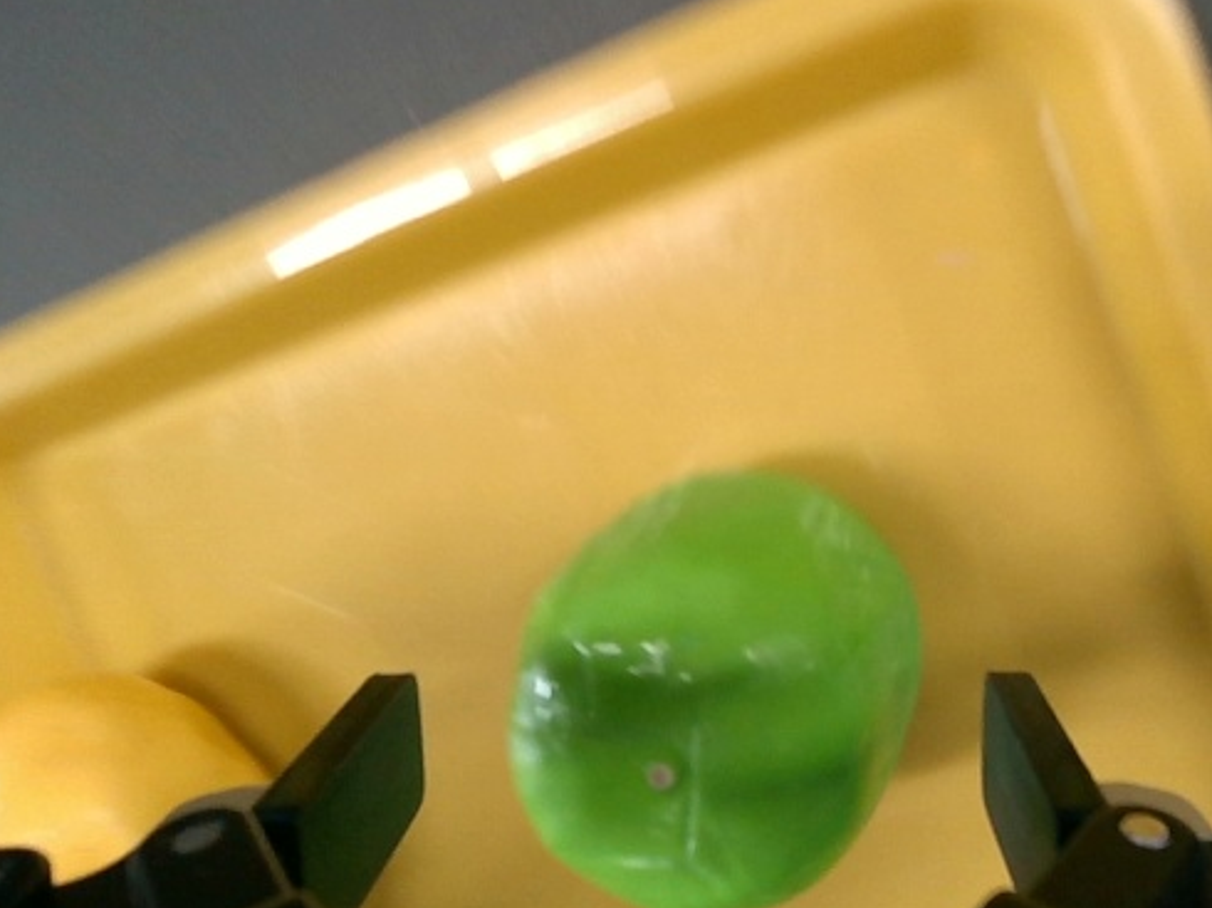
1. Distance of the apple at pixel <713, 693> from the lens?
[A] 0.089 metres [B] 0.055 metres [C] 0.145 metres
[C]
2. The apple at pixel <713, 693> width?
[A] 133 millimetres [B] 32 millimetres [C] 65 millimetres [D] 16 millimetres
[C]
